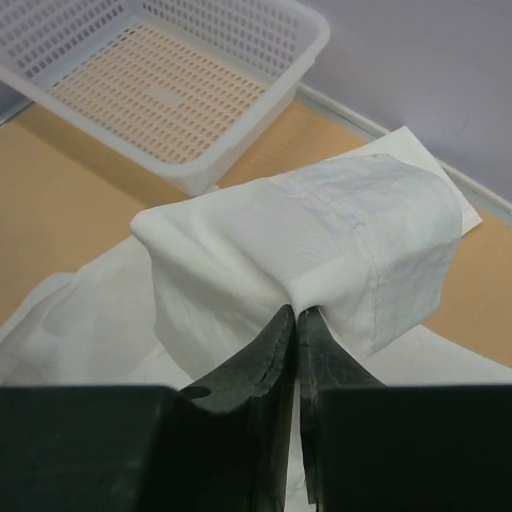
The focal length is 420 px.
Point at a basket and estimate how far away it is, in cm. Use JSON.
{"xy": [175, 82], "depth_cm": 54.2}
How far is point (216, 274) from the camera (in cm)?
16.1
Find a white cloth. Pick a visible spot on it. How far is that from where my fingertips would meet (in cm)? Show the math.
Where the fingertips would meet: pixel (298, 313), depth ~ 14.9 cm
White cloth: pixel (350, 237), depth ~ 16.3 cm
Forward = object depth - fingertip depth = 16.3 - 14.9 = 1.4 cm
Right of the fingertips ~ 1.9 cm
Down from the fingertips ~ -2.8 cm
Straight-line distance = sqrt(forward**2 + right**2 + down**2) = sqrt(1.4**2 + 1.9**2 + (-2.8)**2) = 3.7 cm
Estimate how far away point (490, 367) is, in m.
0.409
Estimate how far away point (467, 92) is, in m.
0.426
